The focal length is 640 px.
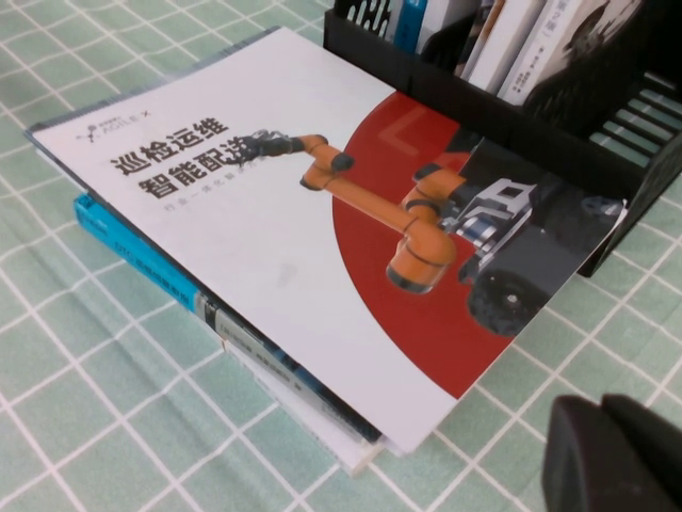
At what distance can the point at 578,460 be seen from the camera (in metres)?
0.091

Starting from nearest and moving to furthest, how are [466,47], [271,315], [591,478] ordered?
1. [591,478]
2. [271,315]
3. [466,47]

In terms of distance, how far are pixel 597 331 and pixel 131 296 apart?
0.289m

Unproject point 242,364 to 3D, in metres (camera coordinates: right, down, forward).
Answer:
(-0.051, 0.057, 0.363)

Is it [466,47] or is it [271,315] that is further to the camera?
[466,47]

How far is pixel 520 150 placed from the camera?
422 millimetres

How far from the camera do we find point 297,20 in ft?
2.048

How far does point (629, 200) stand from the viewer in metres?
0.385

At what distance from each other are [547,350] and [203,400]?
20.5cm

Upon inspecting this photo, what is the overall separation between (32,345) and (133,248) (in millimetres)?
78

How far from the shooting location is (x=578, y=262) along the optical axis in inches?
14.21

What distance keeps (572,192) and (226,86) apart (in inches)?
9.81

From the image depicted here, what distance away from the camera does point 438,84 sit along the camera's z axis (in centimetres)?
44.5

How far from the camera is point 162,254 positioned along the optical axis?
13.92 inches

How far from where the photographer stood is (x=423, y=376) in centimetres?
30.4

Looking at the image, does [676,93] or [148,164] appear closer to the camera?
[148,164]

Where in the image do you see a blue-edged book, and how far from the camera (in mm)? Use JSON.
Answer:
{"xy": [137, 250], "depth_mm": 380}

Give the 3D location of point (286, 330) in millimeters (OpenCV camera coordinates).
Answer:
(-23, 33, 316)
